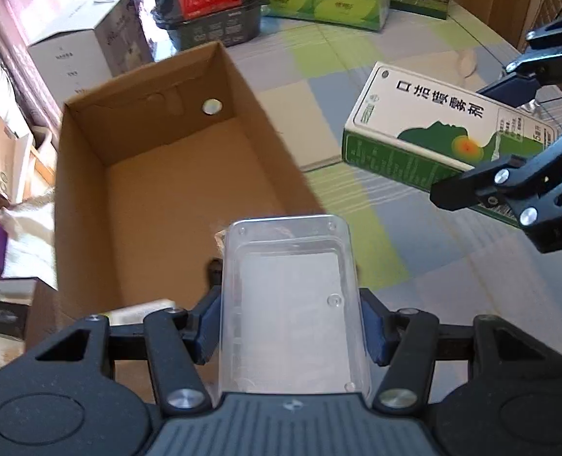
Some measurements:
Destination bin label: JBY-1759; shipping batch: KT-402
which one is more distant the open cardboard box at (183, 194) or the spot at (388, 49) Comparing the spot at (388, 49) and the open cardboard box at (183, 194), the more distant object is the spot at (388, 49).
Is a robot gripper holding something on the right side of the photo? Yes, a black gripper on the right is holding a green and white carton.
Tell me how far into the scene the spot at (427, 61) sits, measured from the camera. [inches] In this image, the depth of the spot at (427, 61) is roughly 20.8 inches.
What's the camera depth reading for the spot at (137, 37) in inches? Looking through the camera, the spot at (137, 37) is about 19.0 inches away.
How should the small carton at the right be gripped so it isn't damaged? Hold it by its sides with light, even pressure so the thin carton isn't crushed.
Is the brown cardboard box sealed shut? No, it's open.
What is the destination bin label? The destination bin label is JBY-1759.
